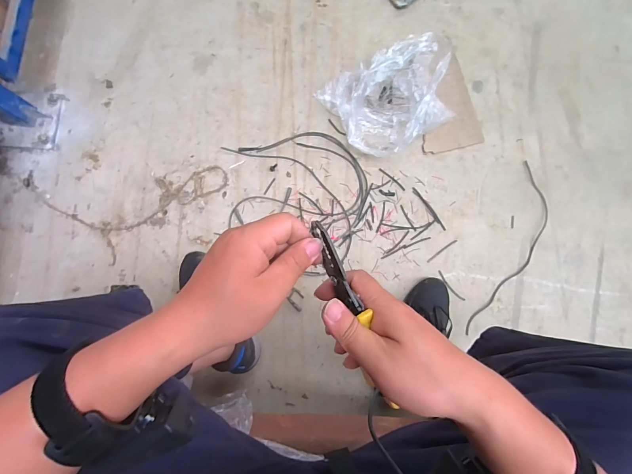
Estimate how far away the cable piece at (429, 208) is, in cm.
77.7
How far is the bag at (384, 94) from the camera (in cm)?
74.2
